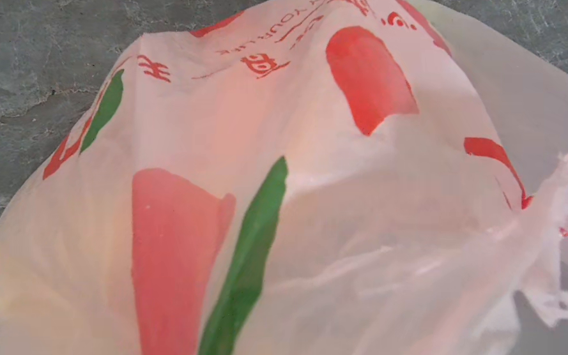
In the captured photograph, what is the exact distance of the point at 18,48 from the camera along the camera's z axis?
24.7cm

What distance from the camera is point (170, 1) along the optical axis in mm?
293

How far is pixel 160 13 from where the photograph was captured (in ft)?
0.945

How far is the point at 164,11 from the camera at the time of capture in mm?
289

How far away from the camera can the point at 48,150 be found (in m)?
0.242

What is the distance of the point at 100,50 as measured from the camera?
26.6cm
